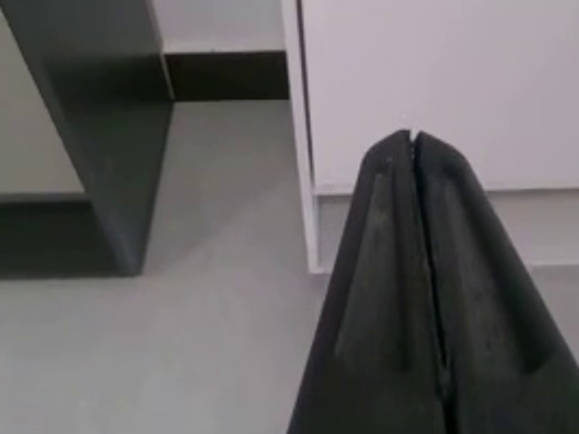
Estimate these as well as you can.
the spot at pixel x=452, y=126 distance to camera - 61.3 cm.
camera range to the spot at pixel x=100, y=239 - 82.0 cm.
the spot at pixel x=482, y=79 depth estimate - 57.3 cm.
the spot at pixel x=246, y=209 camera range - 86.3 cm.
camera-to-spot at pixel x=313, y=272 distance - 79.8 cm.
